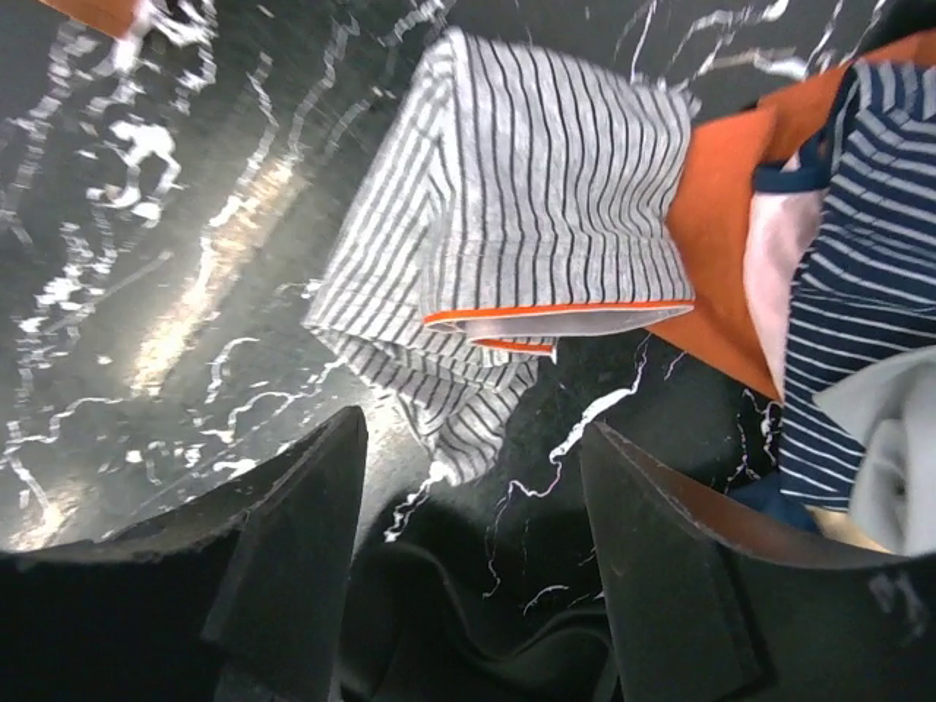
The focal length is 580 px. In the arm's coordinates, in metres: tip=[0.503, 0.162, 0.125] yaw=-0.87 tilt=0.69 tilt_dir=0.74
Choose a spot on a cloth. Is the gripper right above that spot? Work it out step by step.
Cloth: at (508, 208)
Going straight down, the gripper lands at: (476, 365)
Offset right in the image: about 0.012 m
Offset up in the image: about 0.059 m
Image right, in the arm's axes = (cos(yaw), sin(yaw)) = (cos(-0.87), sin(-0.87)) = (0.645, -0.764)
Image up, in the arm's axes = (-sin(yaw), cos(yaw)) = (0.764, 0.645)
Move = offset right * image right + offset up * image up = 0.012 * (0.645, -0.764) + 0.059 * (0.764, 0.645) = (0.053, 0.029) m
New position = tip + move = (0.503, 0.162) + (0.053, 0.029) = (0.556, 0.191) m
Length of the move = sqrt(0.053^2 + 0.029^2) = 0.060 m
Lined up (within 0.02 m)? 0.060 >= 0.02, so no
